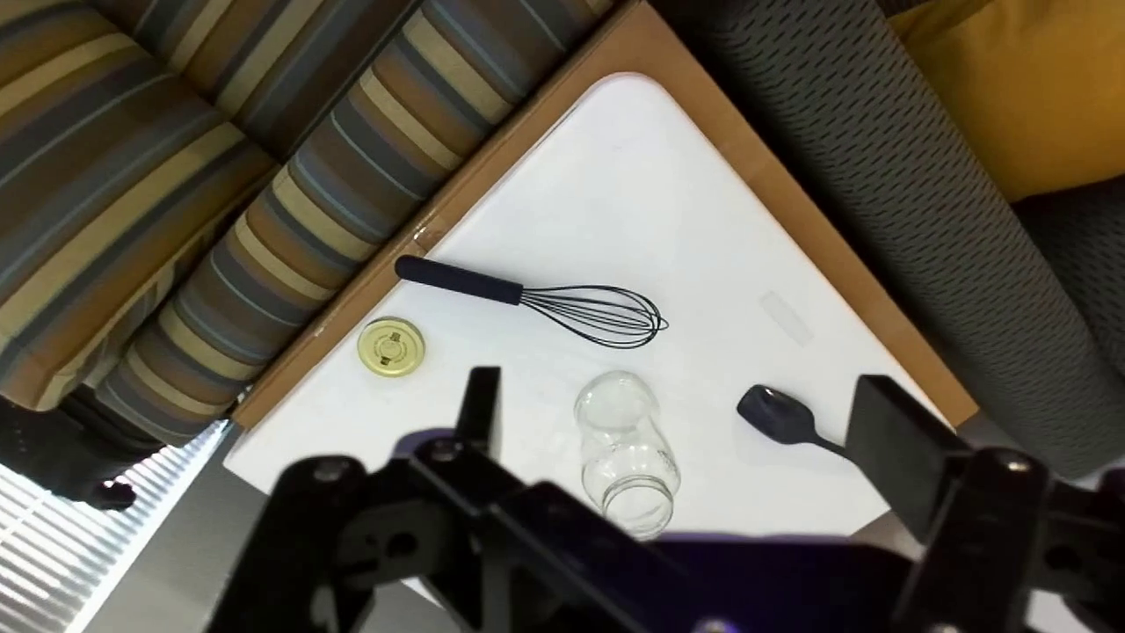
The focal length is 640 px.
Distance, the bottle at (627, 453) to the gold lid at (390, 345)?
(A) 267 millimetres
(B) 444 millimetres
A
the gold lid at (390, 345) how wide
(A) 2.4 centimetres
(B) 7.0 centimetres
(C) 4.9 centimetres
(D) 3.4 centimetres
B
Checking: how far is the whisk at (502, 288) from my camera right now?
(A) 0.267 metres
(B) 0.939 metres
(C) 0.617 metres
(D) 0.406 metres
C
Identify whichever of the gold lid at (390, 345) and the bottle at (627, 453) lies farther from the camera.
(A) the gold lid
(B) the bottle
A
